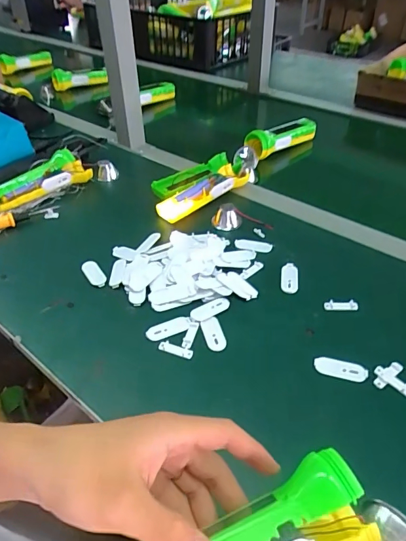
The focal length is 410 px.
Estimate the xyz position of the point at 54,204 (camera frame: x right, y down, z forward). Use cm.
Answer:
(-24.0, -10.6, 65.9)

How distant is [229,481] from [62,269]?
0.368 m

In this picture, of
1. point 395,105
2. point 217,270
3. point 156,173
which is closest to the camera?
point 217,270

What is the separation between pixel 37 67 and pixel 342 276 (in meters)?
1.240

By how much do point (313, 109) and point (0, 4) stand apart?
196.5 centimetres

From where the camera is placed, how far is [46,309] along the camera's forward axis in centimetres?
48.4

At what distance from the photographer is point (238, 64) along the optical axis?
1399mm

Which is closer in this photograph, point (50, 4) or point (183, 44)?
point (183, 44)

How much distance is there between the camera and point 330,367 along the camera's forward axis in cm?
40.9

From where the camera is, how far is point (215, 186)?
25.11 inches

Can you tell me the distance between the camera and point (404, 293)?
48.4 cm

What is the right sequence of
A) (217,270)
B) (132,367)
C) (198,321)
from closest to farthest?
(132,367)
(198,321)
(217,270)

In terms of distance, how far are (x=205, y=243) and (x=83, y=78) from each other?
2.884 ft

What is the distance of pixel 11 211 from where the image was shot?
63.1 centimetres

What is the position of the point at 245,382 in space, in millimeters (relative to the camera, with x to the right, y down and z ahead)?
(42, 111, 405)

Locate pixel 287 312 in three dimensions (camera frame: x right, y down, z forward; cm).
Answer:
(9.7, 4.8, 46.8)

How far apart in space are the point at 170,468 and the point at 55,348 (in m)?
0.222

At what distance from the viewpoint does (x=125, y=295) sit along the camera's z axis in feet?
1.612

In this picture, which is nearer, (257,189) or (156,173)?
(257,189)

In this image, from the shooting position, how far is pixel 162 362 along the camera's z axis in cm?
42.2

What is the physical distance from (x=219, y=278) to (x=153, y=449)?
286mm

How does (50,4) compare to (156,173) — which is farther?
(50,4)

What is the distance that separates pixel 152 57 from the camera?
4.443ft
